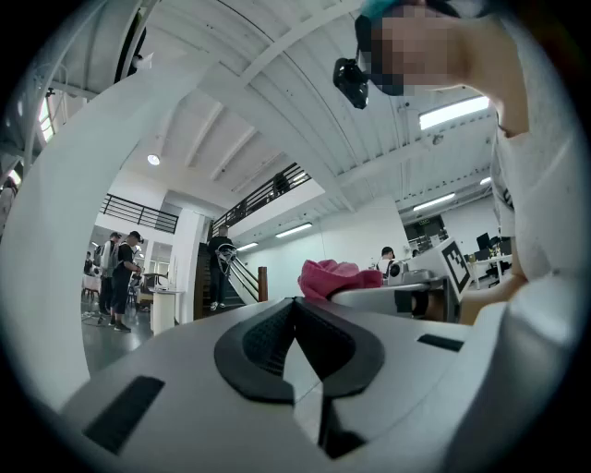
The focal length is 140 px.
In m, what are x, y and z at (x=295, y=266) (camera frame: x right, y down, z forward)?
(0.066, 0.933, 3.873)

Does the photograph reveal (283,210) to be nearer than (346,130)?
No

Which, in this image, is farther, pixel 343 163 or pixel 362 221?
pixel 362 221

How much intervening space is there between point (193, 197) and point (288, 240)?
207.72 inches

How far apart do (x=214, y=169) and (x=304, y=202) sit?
5926 millimetres

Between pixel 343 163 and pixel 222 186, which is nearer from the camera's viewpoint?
pixel 343 163

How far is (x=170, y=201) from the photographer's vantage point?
224.01 inches

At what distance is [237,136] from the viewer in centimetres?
458.0

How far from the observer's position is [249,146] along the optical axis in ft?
16.574

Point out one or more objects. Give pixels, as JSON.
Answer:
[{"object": "cloth", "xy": [328, 277]}]

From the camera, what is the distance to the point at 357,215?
3.060 m

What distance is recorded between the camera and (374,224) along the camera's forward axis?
277.9cm

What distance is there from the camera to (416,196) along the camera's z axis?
2827mm

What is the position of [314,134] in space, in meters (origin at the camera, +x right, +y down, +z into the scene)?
(0.259, -1.239, 1.510)

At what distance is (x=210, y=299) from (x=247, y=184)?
19.682 ft

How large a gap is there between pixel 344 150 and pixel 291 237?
114.84 inches

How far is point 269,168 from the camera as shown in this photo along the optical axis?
617.8cm

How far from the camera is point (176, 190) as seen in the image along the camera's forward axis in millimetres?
5080
